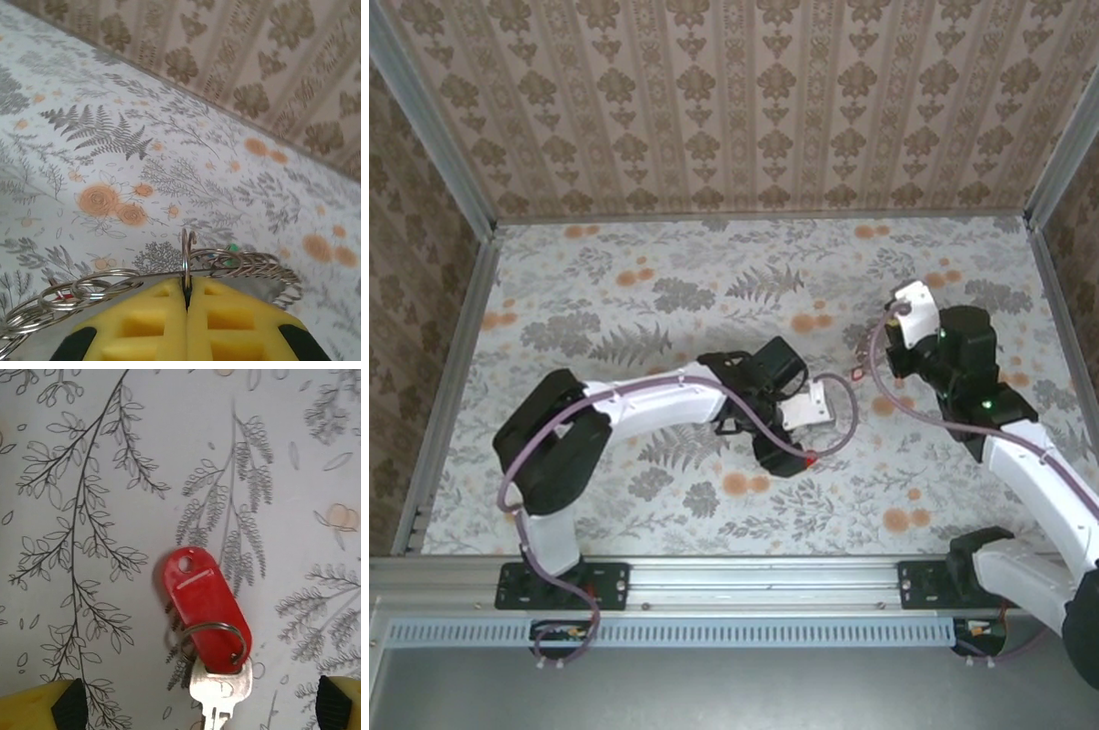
fingertips to the red-headed key @ x=201, y=593, forward component along the approach axis only? Round it.
Answer: The red-headed key @ x=201, y=593: 0.04 m.
